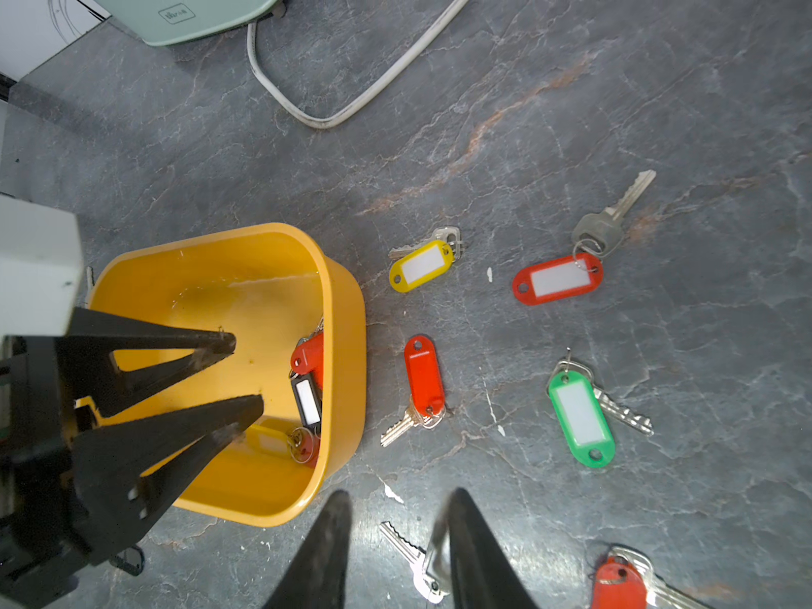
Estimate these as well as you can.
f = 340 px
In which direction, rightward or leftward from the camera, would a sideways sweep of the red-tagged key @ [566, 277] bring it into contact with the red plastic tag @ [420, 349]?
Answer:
leftward
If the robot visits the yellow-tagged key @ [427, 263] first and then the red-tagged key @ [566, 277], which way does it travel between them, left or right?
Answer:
right
